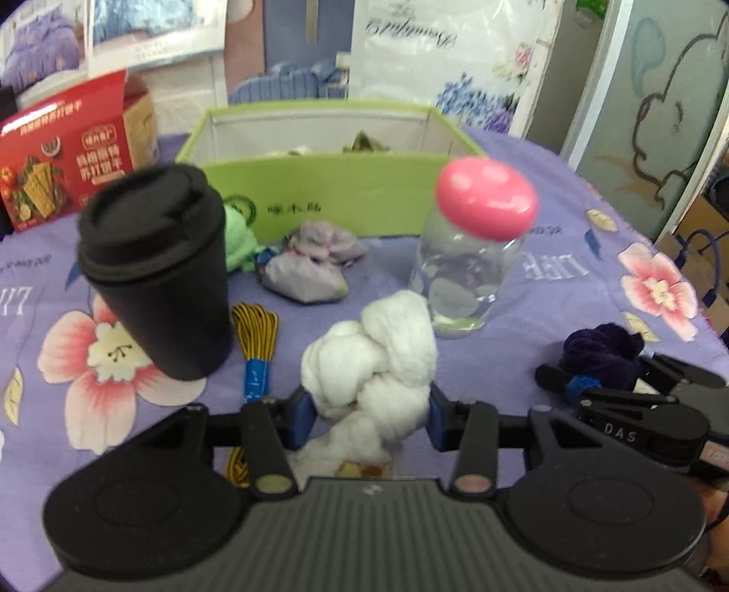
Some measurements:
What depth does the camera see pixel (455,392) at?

22.8 centimetres.

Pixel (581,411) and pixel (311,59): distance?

49.1 centimetres.

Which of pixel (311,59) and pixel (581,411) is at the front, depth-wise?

Pixel (581,411).

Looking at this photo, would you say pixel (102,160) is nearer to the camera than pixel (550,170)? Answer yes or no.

Yes.

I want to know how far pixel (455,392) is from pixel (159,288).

19.5 centimetres.

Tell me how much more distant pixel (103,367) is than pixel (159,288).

5.7 centimetres.

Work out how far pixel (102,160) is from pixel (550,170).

65.4 centimetres.

